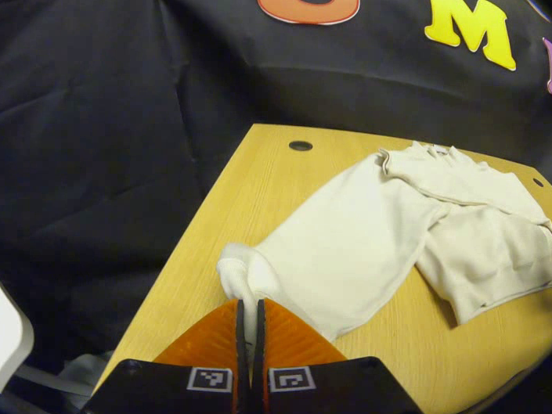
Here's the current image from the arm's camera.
What is the range offset of the surface at [84, 273] behind the surface at [268, 12], in cm? Answer: 12.7
Which one's nearer, the surface at [213, 181] or the surface at [322, 54]? Answer: surface at [322, 54]
Camera-to-surface at [149, 111] range, in cm? Answer: 54.3
Say whether the surface at [348, 95] is located less than 40 cm from the camera that shot this. Answer: No.
How far away from the viewer does the surface at [308, 114] sit, in cm? Answer: 62.9
